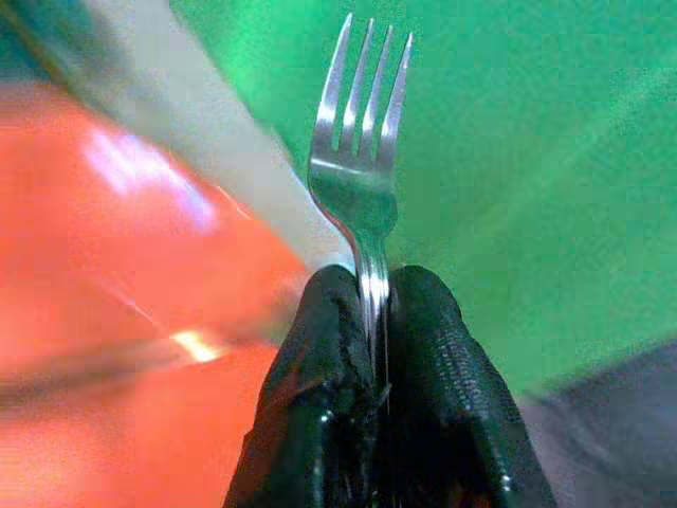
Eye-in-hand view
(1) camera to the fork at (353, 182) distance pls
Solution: approx. 115 millimeters
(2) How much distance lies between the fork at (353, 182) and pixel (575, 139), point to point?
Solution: approx. 104 millimeters
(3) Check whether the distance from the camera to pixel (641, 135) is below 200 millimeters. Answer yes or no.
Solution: yes
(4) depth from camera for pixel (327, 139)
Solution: approx. 116 millimeters
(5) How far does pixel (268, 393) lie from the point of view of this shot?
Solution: approx. 63 millimeters
